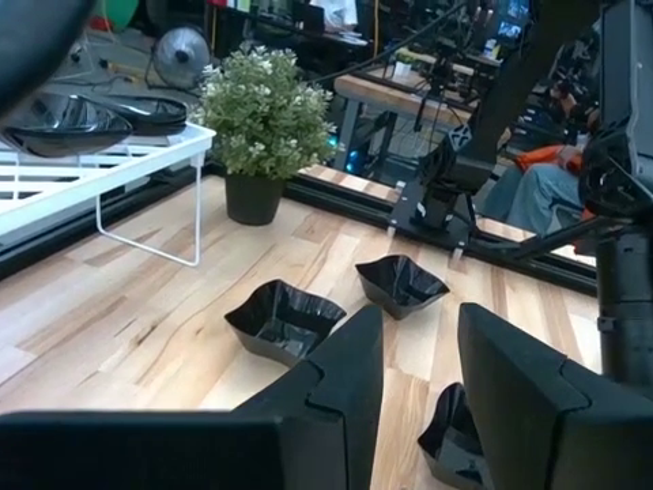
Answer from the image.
Prompt: left or right for the black mini plate at pixel (286,319)
Response: Left.

Prompt: Which way is the glossy black plate at pixel (61,127), left or right of the gripper jaws?
Response: Left.

Prompt: Distance the end effector must still advance to draw even with the black mini plate at pixel (286,319)?
Response: 29.2 cm.

